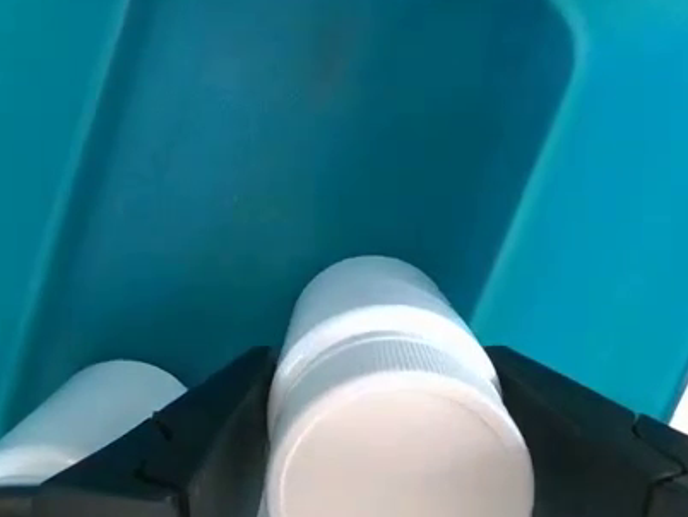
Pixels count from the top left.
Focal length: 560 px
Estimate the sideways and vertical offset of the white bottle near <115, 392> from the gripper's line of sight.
Left 2.4 inches / down 0.4 inches
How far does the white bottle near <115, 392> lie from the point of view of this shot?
4.8 inches
